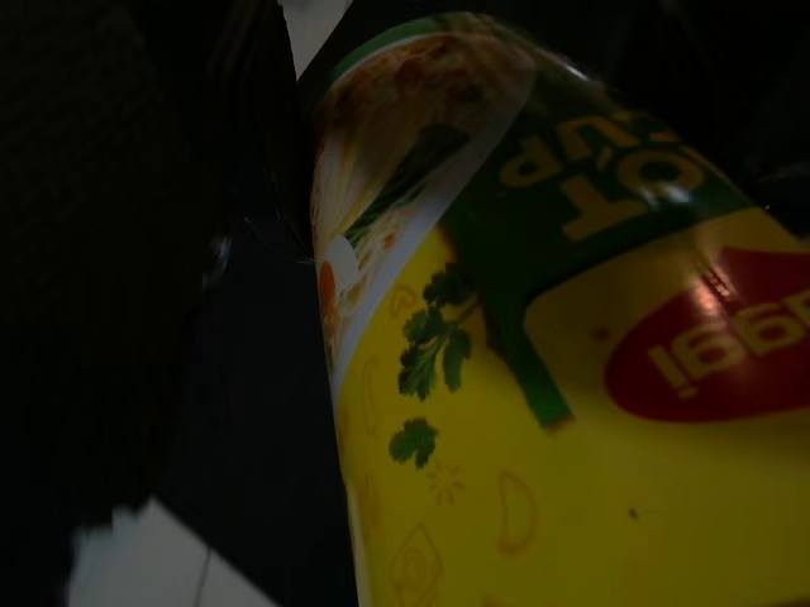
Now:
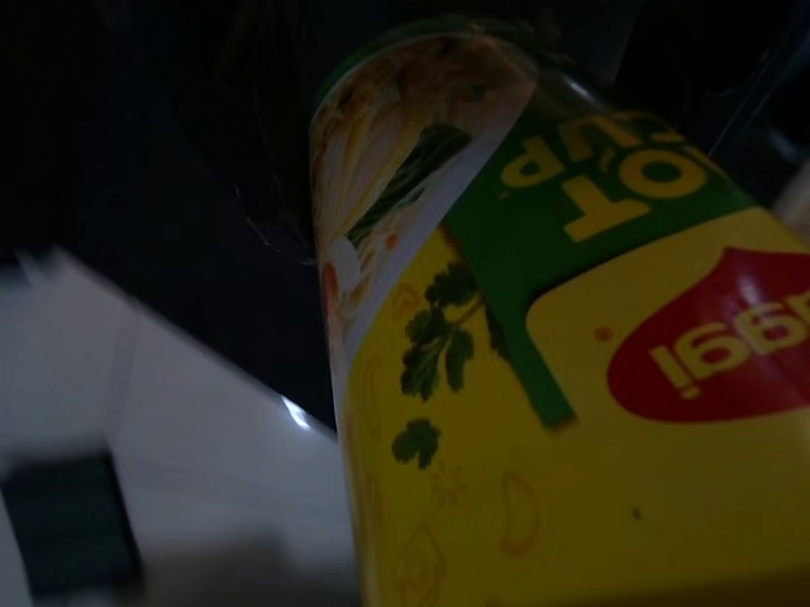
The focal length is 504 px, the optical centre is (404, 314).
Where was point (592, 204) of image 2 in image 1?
moved
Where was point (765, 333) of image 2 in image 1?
on the gripper
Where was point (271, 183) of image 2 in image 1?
on the gripper
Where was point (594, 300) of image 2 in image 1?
moved
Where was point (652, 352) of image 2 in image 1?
on the gripper
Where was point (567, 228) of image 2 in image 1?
moved
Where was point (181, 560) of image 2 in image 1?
out of view
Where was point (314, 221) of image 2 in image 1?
on the gripper
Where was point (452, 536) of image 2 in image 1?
moved
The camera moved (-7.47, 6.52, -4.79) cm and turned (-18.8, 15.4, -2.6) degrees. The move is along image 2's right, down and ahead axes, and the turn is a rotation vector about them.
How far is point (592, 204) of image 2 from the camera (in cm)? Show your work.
Same point in image 1: it moved, so can't triangulate
Estimated depth ≈ 5.9 cm
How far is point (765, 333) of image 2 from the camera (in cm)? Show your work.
Same point in image 1: it moves with the camera, so can't triangulate
Estimated depth ≈ 5.1 cm
